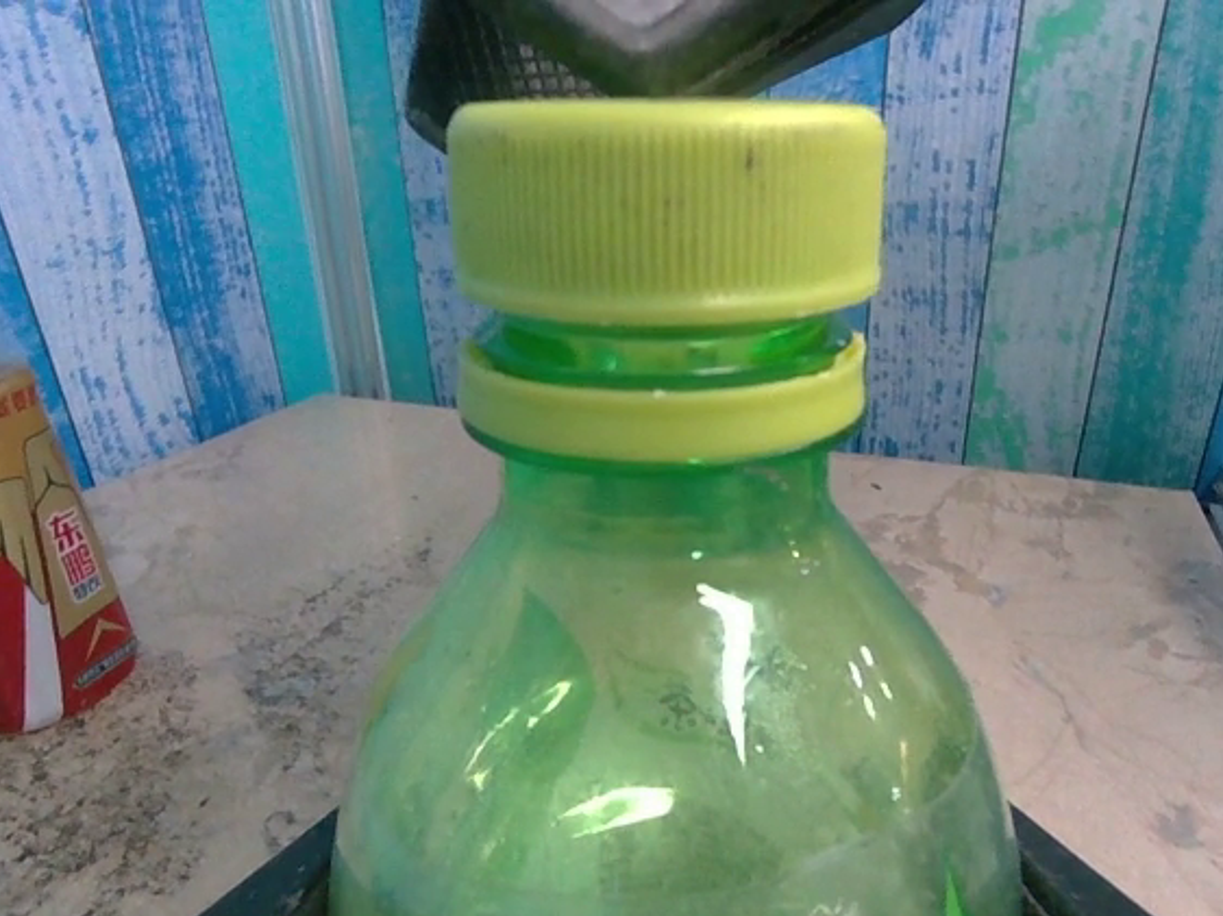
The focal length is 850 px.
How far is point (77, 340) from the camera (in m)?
0.575
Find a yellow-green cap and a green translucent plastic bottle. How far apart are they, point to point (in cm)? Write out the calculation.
Yellow-green cap: at (601, 212), depth ≈ 5.9 cm
Green translucent plastic bottle: at (673, 799), depth ≈ 6.5 cm
Offset across the image ≈ 4.3 cm
Depth offset = 6.5 - 5.9 = 0.6 cm
Straight-line distance = √(offset across the image² + depth offset²) = √(4.3² + 0.6²) = 4.3 cm
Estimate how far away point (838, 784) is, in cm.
6.7
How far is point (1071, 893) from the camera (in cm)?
7.2
